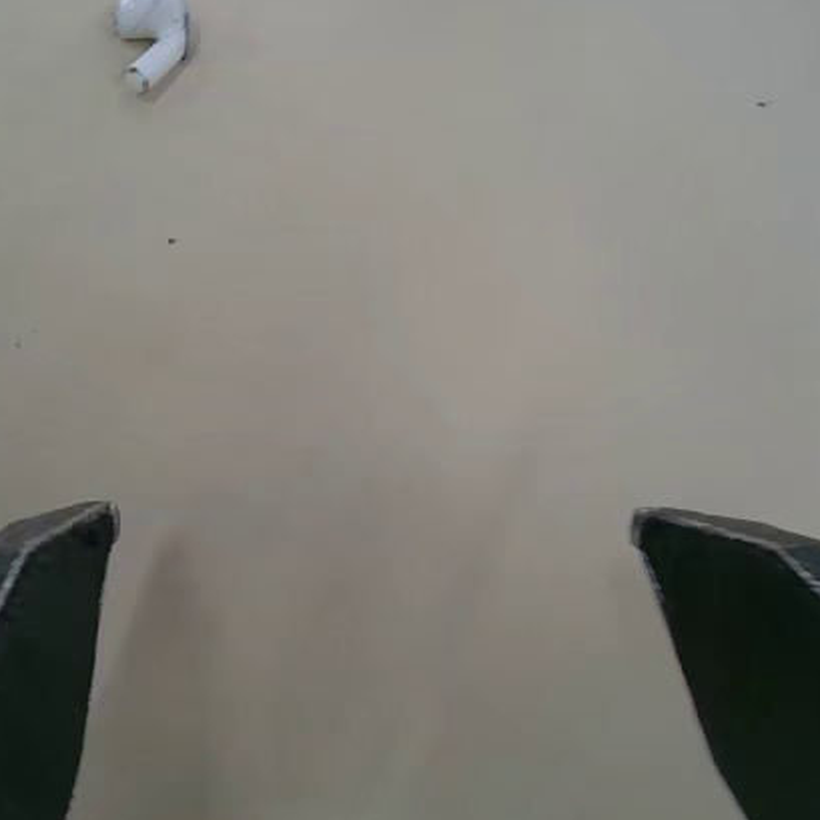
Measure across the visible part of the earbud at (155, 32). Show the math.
Actual size ≈ 1.6 cm
Endpoints: (125, 39), (190, 26)
Size in the image = √((190 − 125)² + (39 − 26)²) = 66 px
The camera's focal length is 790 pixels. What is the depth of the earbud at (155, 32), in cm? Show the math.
Distance = focal length × actual size ÷ size in the image = 790 × 1.6 ÷ 66 = 19.2 cm
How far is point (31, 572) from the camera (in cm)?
7.4
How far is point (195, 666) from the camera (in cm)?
12.6
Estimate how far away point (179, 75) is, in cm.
18.8
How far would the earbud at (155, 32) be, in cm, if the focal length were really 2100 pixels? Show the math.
Distance = focal length × actual size ÷ size in the image = 2100 × 1.6 ÷ 66 = 50.9 cm
